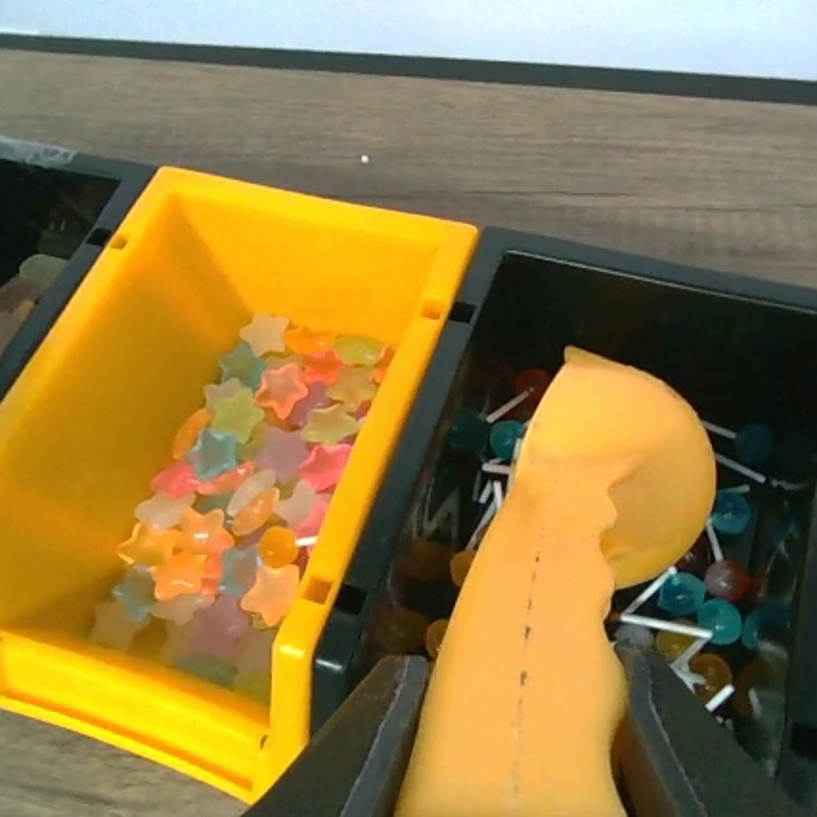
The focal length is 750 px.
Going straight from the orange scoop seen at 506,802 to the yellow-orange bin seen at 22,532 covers 0.207 m.
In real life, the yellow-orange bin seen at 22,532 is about 0.179 m long.
